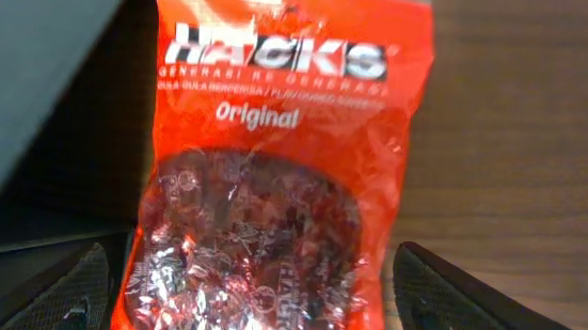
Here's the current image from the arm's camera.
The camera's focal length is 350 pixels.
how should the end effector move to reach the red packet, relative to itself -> It needs 1.0 cm to the right, 1.7 cm up and 3.5 cm forward.
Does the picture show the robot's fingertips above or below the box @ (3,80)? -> The robot's fingertips appear below the box @ (3,80) in the picture.
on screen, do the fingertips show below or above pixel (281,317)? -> The fingertips appear above pixel (281,317) in the photo.
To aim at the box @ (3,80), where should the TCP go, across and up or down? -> 7.7 cm to the left and 4.4 cm up, then it's aligned.
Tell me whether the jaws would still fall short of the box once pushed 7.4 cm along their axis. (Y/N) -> N.
